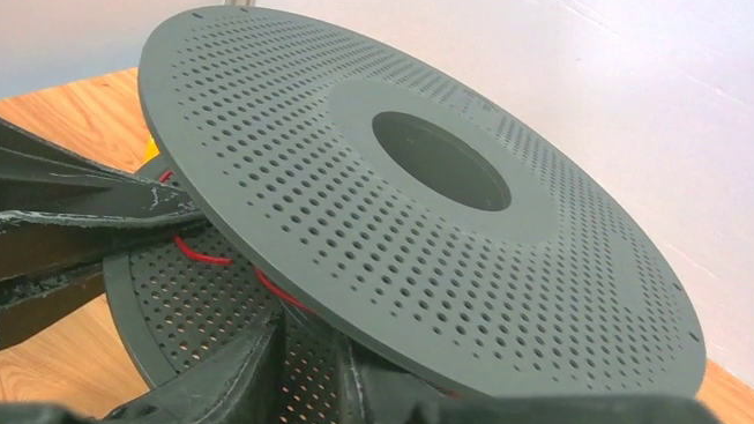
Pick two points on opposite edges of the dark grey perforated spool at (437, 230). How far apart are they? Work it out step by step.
True size ≈ 16.7 cm
Opposite edges: (146, 45), (693, 393)
Apparent size = √((693 - 146)² + (393 - 45)²) = 648 px
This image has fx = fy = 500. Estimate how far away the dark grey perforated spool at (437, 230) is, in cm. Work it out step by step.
Distance = focal length · true size / apparent size = 500 · 16.7 / 648 = 12.9 cm
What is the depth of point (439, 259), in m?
0.116
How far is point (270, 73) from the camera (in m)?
0.148
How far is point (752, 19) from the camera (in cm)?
43.3
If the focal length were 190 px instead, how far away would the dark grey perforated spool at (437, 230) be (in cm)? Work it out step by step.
Distance = focal length · true size / apparent size = 190 · 16.7 / 648 = 4.9 cm
